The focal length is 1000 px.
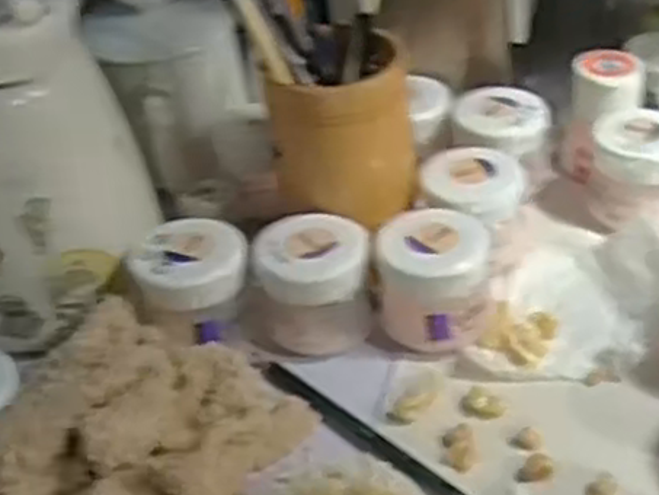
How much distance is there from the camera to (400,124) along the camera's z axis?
19.36 inches

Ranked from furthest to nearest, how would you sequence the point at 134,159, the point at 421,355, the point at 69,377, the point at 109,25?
the point at 109,25 > the point at 134,159 > the point at 421,355 > the point at 69,377

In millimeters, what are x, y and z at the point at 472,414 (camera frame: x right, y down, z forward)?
(62, 72, 428)

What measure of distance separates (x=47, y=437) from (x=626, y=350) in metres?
0.239

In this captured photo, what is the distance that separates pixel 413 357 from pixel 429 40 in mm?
233

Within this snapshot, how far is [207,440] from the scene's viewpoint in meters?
0.395

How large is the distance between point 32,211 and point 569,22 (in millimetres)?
408

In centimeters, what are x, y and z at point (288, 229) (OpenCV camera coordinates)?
(-1.8, -0.8, 47.6)

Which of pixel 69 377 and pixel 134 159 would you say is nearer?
pixel 69 377

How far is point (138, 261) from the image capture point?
0.470 m

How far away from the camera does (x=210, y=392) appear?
417 millimetres

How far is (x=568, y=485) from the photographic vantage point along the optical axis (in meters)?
0.386

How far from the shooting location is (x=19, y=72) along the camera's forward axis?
0.460m

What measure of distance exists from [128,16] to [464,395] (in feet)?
0.913

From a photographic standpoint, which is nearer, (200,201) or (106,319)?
(106,319)

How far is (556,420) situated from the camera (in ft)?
1.360

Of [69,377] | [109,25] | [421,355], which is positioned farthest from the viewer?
[109,25]

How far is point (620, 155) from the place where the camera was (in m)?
0.496

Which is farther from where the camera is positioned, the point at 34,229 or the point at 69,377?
the point at 34,229

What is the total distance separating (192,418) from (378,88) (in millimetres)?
174

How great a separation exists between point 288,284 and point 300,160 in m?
0.062

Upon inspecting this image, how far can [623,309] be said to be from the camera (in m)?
0.463

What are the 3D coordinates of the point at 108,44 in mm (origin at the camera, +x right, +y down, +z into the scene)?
(-113, -104, 557)
